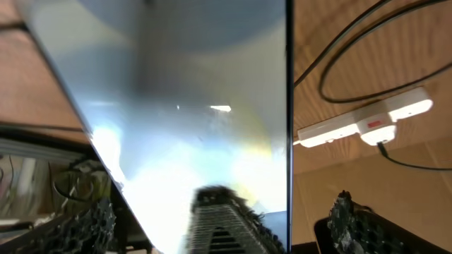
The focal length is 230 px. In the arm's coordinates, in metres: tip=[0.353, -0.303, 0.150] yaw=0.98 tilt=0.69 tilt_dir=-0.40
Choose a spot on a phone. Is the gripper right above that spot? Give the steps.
Phone: at (171, 68)
Spot straight below the gripper: (223, 202)
Gap right in the image ≈ -0.010 m
Gap up in the image ≈ 0.046 m
Image right, in the arm's axes = (cos(yaw), sin(yaw)) = (cos(0.98), sin(0.98)) = (0.557, 0.830)
Image up, in the arm's axes = (-sin(yaw), cos(yaw)) = (-0.830, 0.557)
Move = gap right × image right + gap up × image up = -0.010 × (0.557, 0.830) + 0.046 × (-0.830, 0.557) = (-0.044, 0.017) m
New position = tip + move = (0.353, -0.303) + (-0.044, 0.017) = (0.309, -0.286) m
Distance to move = √((-0.044)² + 0.017²) = 0.047 m
Lined up (within 0.02 m)? 0.047 ≥ 0.02, so no
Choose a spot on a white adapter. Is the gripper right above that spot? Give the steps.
White adapter: at (369, 121)
Spot straight below the gripper: (223, 202)
Gap right in the image ≈ 0.247 m
Gap up in the image ≈ -0.220 m, ignoring height (the point only appears above the landing spot because of the viewpoint)
Image right, in the arm's axes = (cos(yaw), sin(yaw)) = (cos(0.98), sin(0.98)) = (0.557, 0.830)
Image up, in the arm's axes = (-sin(yaw), cos(yaw)) = (-0.830, 0.557)
Move = gap right × image right + gap up × image up = 0.247 × (0.557, 0.830) + (-0.220) × (-0.830, 0.557) = (0.320, 0.082) m
New position = tip + move = (0.353, -0.303) + (0.320, 0.082) = (0.673, -0.221) m
Distance to move = √(0.320² + 0.082²) = 0.330 m
Lined up (within 0.02 m)? 0.330 ≥ 0.02, so no
